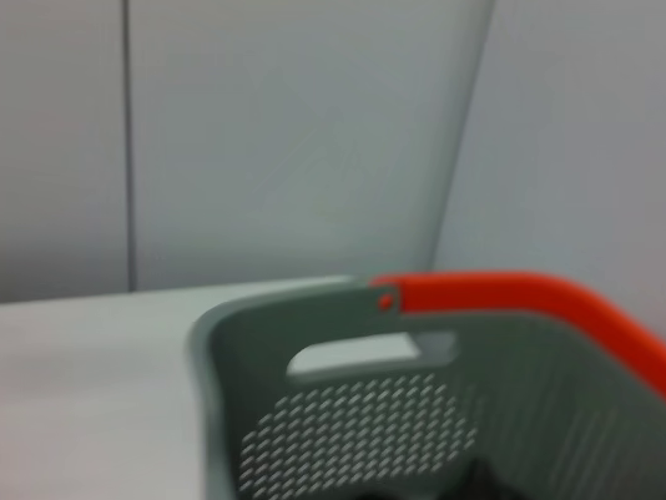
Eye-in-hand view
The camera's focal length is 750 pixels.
Query: Need the farther of the spot at pixel (x=377, y=334) and the spot at pixel (x=367, y=24) from the camera.
Result: The spot at pixel (x=367, y=24).
Query: Let me know the depth of the spot at pixel (x=188, y=182).
Result: 73.9 cm.
Query: What's the spatial distance between the spot at pixel (x=377, y=334) and the spot at pixel (x=297, y=89)?
Result: 34.6 cm.
Query: I want to know how far the spot at pixel (x=612, y=120) is from the camera.
Result: 60.7 cm.
Query: At what distance from the camera does the spot at pixel (x=297, y=89) appear?
Result: 72.2 cm.
Query: I'd like the distance from the camera to the spot at pixel (x=585, y=43).
Result: 63.1 cm.
Query: Tell me how far into the scene the spot at pixel (x=487, y=23) sits, measured from the camera.
Result: 75.0 cm.
Query: What's the spatial distance between the spot at pixel (x=188, y=182) and the spot at pixel (x=367, y=24)?
Result: 22.7 cm.
